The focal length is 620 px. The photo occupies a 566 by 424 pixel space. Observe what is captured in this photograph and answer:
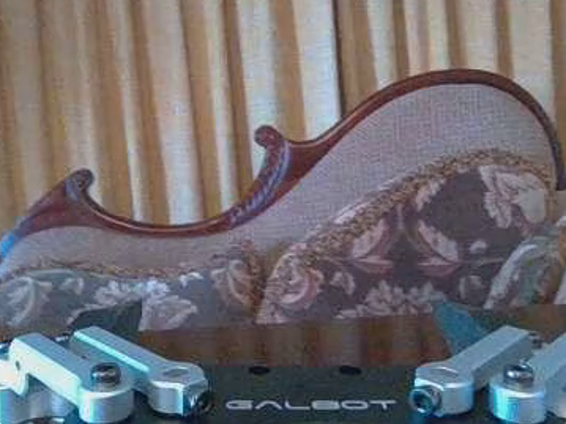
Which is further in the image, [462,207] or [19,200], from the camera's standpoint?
[19,200]

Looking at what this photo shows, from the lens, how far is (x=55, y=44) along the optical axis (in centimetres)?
224.3

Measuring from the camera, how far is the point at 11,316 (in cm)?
152.3

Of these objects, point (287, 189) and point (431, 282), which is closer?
point (431, 282)

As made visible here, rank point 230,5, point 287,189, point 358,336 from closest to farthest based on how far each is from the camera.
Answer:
1. point 358,336
2. point 287,189
3. point 230,5

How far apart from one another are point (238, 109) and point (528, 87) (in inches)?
41.55

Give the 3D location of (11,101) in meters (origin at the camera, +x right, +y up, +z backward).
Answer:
(-1.034, 0.422, -2.285)

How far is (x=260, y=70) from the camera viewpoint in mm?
2230

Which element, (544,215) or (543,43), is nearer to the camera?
(544,215)

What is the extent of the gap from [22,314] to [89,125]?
959 millimetres

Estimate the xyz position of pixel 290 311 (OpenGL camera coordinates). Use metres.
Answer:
(0.018, -0.233, -1.480)

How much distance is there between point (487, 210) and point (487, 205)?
0.037 ft

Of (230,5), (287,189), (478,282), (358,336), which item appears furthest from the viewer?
(230,5)

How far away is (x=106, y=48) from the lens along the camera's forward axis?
223.6 centimetres

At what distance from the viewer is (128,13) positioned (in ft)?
7.264

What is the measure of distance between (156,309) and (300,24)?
3.927 ft

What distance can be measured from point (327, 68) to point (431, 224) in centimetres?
91.0

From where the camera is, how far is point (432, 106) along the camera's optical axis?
169.4 cm

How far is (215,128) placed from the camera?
227.7 cm

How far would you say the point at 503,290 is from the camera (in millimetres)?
1232

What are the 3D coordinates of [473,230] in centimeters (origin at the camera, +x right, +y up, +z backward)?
(44.3, -4.2, -145.8)

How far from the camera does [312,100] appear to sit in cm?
222.7

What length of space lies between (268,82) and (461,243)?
105.7 cm
